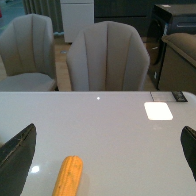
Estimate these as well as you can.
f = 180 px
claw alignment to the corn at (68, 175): left: 64 mm / down: 277 mm
